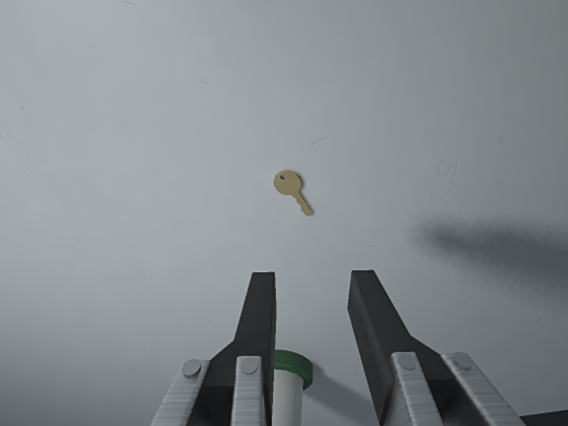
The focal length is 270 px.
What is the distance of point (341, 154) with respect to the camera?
0.597ft

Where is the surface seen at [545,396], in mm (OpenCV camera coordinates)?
(362, 254, 354)

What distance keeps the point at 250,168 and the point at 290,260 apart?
9.8 cm

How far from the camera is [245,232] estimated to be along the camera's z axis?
0.234 m

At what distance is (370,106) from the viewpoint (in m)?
0.162

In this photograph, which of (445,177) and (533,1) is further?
(445,177)

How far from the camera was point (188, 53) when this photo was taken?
15.7 centimetres

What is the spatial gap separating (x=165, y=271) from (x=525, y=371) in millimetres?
444

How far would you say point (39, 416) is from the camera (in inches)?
26.96

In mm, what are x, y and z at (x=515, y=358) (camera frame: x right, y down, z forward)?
(274, 172, 306)

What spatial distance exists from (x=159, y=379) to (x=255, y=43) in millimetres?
520

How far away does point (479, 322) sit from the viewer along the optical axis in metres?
0.273

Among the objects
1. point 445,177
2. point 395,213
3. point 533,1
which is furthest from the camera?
point 395,213

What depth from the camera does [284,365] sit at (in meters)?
0.338

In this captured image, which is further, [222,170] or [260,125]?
[222,170]

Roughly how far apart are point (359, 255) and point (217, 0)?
7.91 inches

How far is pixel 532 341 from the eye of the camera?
0.283 metres
